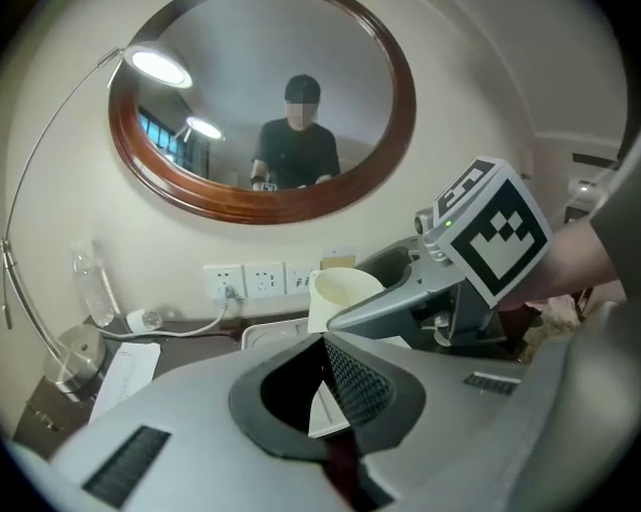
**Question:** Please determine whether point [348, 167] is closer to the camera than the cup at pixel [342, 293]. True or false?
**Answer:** False.

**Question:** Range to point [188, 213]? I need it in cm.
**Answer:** Approximately 28.1 cm.

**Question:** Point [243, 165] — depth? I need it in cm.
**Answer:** Approximately 28.1 cm.

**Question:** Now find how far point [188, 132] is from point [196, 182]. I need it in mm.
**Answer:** Approximately 111 mm.

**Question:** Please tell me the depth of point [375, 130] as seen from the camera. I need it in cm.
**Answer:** Approximately 33.8 cm.

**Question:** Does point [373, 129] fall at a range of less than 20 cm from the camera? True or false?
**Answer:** False.

